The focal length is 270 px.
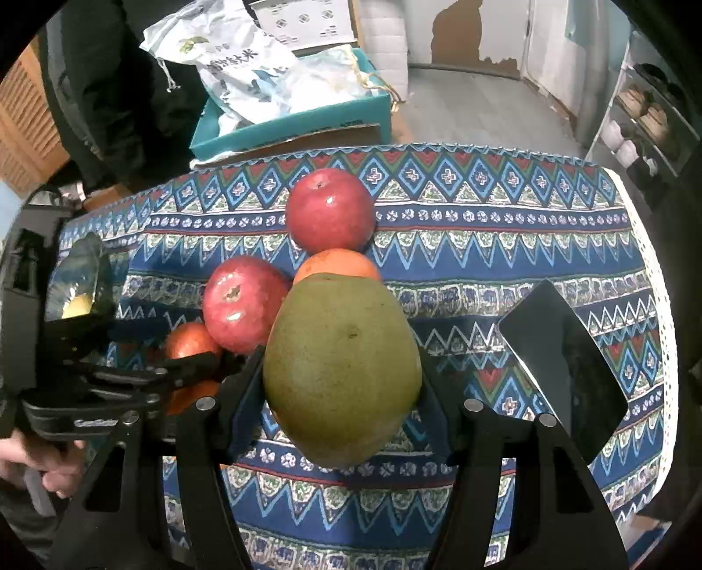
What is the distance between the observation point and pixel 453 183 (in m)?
0.23

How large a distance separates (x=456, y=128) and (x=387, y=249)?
0.89m

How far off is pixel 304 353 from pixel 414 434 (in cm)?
13.1

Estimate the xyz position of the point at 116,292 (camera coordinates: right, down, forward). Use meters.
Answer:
(-0.279, 0.011, 0.254)

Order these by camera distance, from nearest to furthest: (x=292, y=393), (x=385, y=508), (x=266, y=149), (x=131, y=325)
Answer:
1. (x=292, y=393)
2. (x=385, y=508)
3. (x=131, y=325)
4. (x=266, y=149)

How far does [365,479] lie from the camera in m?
0.15

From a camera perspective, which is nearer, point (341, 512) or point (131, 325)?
point (341, 512)

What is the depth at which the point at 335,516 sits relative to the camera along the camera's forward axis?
5.23 inches

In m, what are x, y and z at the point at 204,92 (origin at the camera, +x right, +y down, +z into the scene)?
(-0.295, -0.417, 0.425)

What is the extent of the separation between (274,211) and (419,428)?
0.744ft

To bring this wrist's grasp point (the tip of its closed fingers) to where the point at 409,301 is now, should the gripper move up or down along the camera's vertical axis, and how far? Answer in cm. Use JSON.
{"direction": "up", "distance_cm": 2.3}

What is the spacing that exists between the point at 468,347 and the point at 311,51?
26.95 inches

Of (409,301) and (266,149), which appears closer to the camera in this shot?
(409,301)

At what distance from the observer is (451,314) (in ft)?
0.64

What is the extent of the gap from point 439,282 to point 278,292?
0.410 ft

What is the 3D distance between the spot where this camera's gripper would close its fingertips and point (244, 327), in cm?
6.8

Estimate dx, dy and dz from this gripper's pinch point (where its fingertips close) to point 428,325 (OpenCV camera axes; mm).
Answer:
(66, -5, 68)

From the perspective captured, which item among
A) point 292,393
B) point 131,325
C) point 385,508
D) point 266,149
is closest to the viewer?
point 292,393

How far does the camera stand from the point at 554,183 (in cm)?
20.7

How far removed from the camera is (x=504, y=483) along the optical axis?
0.13 metres

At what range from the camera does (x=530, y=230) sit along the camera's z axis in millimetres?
208

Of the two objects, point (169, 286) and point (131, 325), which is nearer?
point (131, 325)

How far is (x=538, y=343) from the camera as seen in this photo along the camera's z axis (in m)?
0.16

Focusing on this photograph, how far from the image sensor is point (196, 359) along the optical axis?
0.483ft

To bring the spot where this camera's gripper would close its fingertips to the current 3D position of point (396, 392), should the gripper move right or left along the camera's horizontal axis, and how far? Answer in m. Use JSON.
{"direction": "right", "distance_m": 0.017}

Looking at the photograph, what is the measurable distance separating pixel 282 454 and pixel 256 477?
30 millimetres

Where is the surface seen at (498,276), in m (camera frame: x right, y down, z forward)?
(0.134, -0.007, 0.201)
